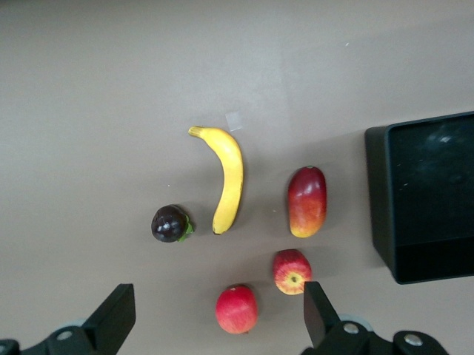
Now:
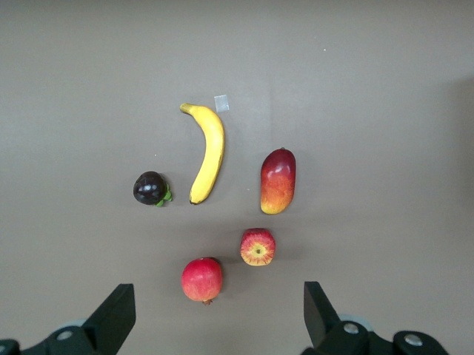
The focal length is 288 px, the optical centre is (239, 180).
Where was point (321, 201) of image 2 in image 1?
[354, 214]
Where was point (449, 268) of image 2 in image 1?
out of view
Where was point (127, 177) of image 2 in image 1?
[140, 212]
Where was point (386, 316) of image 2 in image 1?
[432, 323]
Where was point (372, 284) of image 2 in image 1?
[416, 293]
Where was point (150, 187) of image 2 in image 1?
[169, 225]
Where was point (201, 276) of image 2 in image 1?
[236, 311]
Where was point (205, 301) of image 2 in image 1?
[243, 332]
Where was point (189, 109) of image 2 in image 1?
[199, 132]
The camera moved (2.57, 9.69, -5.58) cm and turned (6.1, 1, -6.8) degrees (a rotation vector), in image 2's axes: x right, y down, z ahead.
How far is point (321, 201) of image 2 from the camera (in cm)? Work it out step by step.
Same point in image 1: (354, 214)
Lens distortion: small
Without the rotation = (354, 214) rotated by (-6.1, -1, 6.8) degrees = (344, 259)
Disparity in y = 259 - 201 = 58 px
Pixels from centre = 259 - 180 = 79 px
Depth = (focal length * move down - pixels from centre * move ahead) / disparity = (288 * 9.69 - 79 * (-5.58)) / 58 = (2790.72 - (-440.82)) / 58 = 3231.54 / 58 = 55.7 cm
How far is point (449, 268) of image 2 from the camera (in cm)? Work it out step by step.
Same point in image 1: out of view, so can't triangulate
Estimated depth ≈ 55.9 cm
